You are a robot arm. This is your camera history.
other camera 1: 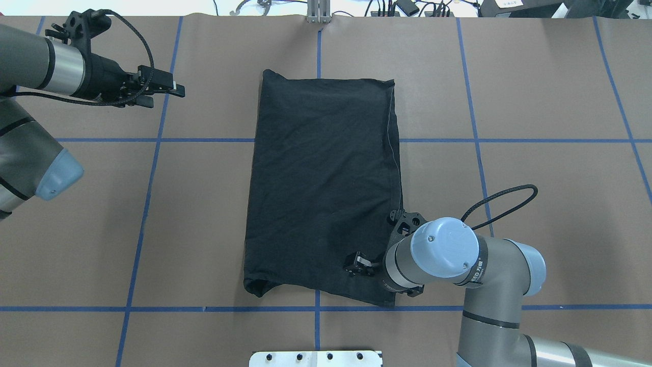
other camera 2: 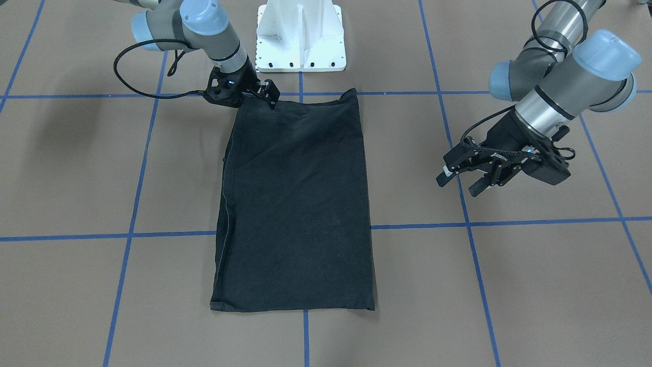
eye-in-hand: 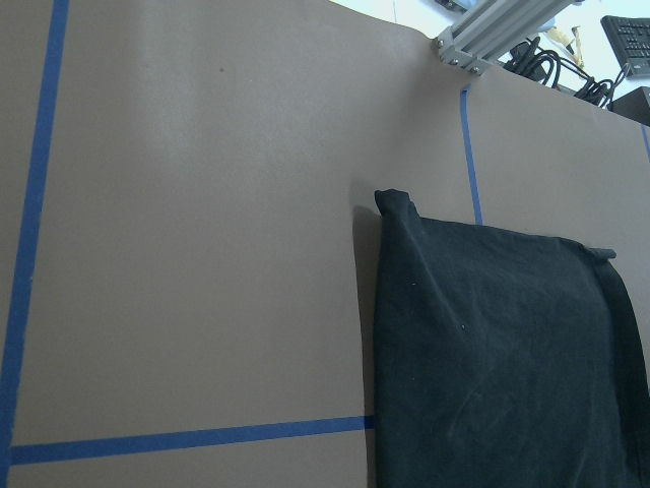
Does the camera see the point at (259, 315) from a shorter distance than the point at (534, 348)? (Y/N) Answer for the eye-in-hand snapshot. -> Y
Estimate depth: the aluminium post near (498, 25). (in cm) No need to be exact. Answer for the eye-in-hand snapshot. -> Relative to the camera, the aluminium post near (498, 25) sits at a depth of 48 centimeters.
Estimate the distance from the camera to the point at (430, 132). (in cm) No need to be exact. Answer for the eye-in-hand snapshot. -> Seen from the camera, the point at (430, 132) lies at a depth of 50 centimeters.
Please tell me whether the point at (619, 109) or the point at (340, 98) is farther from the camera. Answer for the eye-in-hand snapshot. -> Out of the point at (619, 109) and the point at (340, 98), the one further from the camera is the point at (619, 109).
